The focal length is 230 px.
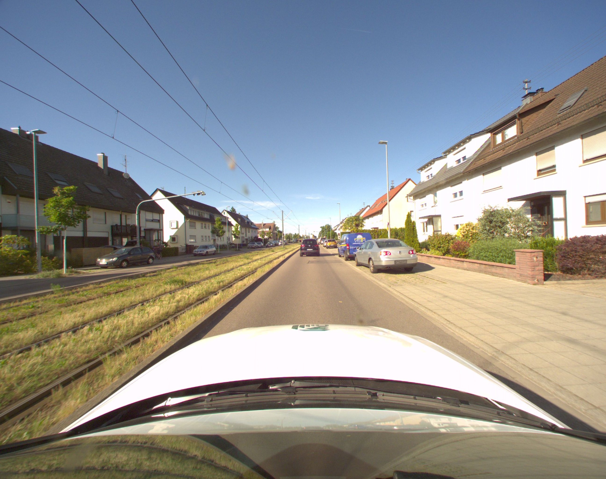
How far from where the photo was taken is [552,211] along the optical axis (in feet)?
35.2

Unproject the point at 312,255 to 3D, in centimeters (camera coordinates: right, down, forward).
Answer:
(45, 166, 2206)

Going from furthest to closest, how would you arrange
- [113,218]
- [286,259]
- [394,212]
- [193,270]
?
[394,212]
[113,218]
[286,259]
[193,270]

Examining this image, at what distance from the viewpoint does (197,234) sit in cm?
4561

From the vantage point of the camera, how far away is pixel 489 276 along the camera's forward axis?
7.59 meters

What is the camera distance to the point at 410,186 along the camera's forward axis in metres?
36.9

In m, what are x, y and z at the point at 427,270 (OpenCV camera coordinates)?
(5.06, 1.33, 9.55)

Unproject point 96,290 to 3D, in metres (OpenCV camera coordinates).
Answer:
(-6.98, 1.71, 7.53)

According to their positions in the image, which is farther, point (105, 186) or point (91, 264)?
point (105, 186)

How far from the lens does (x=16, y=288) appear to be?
9103mm

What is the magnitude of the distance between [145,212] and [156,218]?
2.28m

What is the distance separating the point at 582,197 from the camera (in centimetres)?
1011

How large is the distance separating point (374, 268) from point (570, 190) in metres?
10.0

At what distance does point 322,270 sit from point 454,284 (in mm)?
5830

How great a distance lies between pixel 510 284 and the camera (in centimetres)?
642

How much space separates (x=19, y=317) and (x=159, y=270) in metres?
8.55

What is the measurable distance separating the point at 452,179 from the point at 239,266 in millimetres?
18344

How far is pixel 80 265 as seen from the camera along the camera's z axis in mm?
16718

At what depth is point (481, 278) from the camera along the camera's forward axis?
736 cm

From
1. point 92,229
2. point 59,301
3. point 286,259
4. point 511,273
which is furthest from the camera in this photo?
point 92,229

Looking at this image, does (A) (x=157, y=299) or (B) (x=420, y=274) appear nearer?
(A) (x=157, y=299)

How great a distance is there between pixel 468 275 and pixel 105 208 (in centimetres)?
3184

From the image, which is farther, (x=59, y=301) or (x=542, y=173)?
(x=542, y=173)
